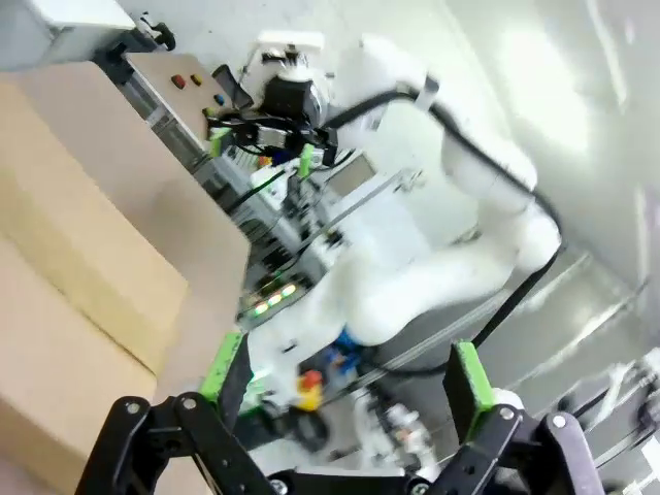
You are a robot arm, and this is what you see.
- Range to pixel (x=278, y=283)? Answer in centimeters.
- 224.8 centimeters.
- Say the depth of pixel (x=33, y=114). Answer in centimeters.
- 28.8 centimeters.
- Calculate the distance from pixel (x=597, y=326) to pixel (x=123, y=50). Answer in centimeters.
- 429.4 centimeters.
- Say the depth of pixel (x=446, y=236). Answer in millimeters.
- 3542 millimeters.
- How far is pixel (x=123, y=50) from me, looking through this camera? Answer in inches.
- 87.7 inches.
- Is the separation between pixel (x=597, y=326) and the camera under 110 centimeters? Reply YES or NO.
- NO.
